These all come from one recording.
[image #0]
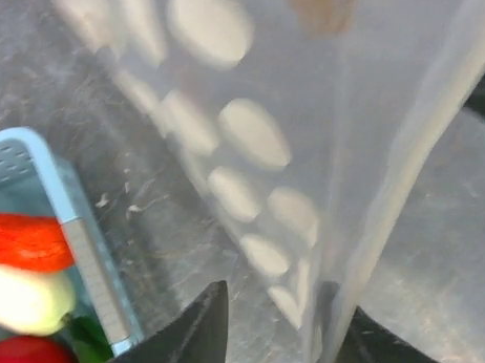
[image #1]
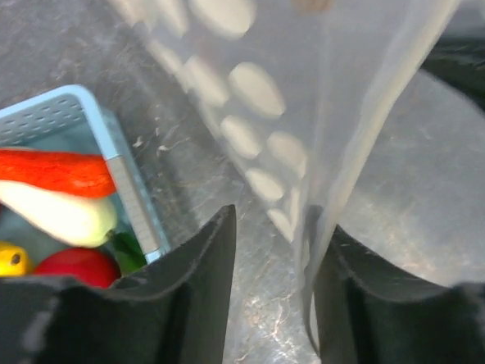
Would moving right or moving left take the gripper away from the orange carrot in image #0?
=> right
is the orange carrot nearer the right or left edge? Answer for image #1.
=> left
